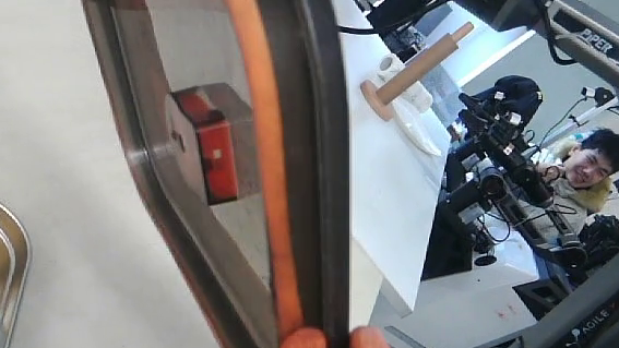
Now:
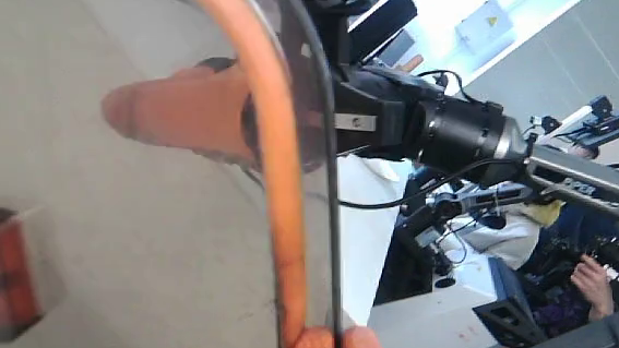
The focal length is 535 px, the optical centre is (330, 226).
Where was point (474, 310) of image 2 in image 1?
[514, 289]
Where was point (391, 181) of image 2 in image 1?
[432, 155]
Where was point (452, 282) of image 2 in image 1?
[493, 259]
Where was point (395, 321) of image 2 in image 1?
[434, 297]
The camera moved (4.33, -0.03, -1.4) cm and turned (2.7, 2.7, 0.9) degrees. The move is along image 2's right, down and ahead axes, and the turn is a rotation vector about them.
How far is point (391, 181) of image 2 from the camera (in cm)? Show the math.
Match in image 1: (432, 155)
Lens distortion: small
Corrected for the turn = (432, 155) rotated by (-2.7, -2.7, -0.9) degrees = (405, 180)
Parallax in x = 405 - 391 = 14 px
Pixels from centre = 405 - 330 = 75 px
Depth = (focal length × move right - pixels from centre × move ahead) / parallax = (535 × 4.33 - 75 × (-1.4)) / 14 = (2316.55 - (-105)) / 14 = 2421.55 / 14 = 173.0 cm
